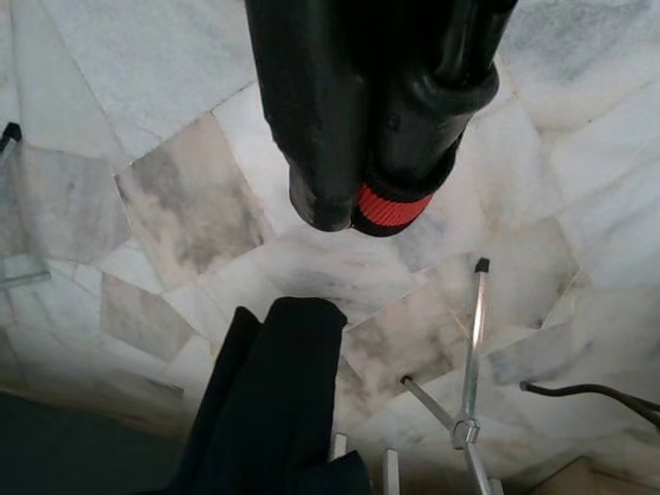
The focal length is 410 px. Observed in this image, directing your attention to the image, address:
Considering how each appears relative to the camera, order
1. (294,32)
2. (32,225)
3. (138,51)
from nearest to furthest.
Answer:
1. (294,32)
2. (138,51)
3. (32,225)

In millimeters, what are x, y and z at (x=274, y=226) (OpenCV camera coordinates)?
(-122, -66, 919)

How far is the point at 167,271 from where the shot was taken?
1.03 metres

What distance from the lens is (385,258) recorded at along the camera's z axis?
93.3cm

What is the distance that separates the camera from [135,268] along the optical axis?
1.04 metres

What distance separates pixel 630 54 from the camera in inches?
26.70

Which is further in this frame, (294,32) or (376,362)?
(376,362)

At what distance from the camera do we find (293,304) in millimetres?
819

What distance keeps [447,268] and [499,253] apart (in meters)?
0.12

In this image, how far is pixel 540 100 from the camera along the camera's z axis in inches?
28.63

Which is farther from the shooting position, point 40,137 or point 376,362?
point 376,362

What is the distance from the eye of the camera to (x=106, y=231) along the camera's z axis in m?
0.98

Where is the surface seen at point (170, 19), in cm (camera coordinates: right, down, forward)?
(-27.7, -41.2, 70.9)

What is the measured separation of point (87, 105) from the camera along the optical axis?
31.95 inches

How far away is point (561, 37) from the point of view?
26.59 inches

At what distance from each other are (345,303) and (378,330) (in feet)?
0.40

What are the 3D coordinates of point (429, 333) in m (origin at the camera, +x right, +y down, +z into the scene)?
(0.255, 0.199, 1.049)

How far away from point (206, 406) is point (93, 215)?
1.833 feet

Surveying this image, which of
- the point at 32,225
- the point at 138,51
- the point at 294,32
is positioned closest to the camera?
the point at 294,32

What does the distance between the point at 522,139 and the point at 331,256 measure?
456 millimetres

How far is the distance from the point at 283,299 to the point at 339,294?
0.20 meters

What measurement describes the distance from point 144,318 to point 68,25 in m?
0.72

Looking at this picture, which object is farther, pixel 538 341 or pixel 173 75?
pixel 538 341
